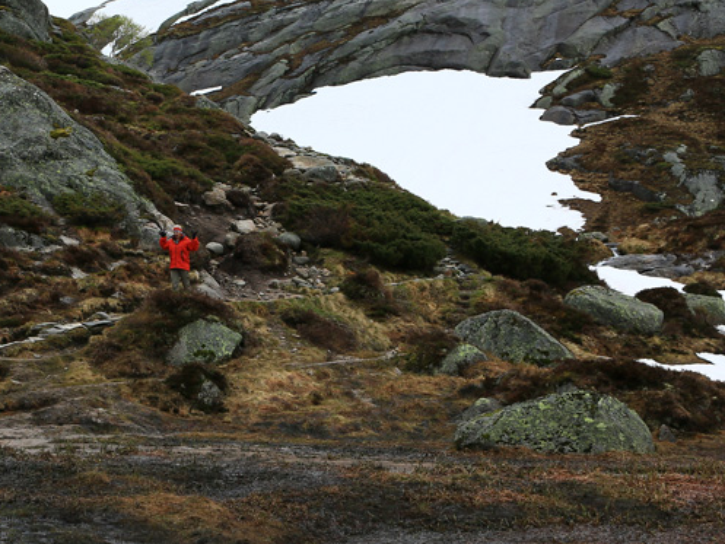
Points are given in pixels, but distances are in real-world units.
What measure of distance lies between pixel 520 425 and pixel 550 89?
2434 inches

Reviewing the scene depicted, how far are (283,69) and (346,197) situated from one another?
47.7 m

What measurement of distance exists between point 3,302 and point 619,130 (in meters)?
53.4

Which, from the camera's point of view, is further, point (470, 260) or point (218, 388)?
point (470, 260)

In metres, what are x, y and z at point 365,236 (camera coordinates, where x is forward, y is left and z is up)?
(32.50, -0.01, 1.33)

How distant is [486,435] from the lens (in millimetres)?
16776

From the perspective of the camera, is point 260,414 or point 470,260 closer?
point 260,414

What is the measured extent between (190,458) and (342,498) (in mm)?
3471

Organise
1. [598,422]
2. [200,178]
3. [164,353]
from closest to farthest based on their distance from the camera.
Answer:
[598,422], [164,353], [200,178]

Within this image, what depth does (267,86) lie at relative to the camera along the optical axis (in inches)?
3089

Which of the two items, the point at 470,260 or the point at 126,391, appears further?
the point at 470,260

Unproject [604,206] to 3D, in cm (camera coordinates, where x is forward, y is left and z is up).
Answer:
(5395, -1458, 396)

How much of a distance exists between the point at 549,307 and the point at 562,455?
1374 cm

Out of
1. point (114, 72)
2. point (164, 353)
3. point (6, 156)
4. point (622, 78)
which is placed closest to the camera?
point (164, 353)

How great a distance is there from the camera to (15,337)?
2015 centimetres

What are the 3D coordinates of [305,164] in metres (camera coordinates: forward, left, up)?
(40.59, 2.87, 5.21)

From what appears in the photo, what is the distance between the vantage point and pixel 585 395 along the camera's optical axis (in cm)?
1780

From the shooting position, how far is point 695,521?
11.2m

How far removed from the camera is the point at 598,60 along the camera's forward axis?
79.2m

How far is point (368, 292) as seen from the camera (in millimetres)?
27093

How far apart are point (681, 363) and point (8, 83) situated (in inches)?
1004

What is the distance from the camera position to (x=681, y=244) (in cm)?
4620

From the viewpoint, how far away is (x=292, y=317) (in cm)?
2424
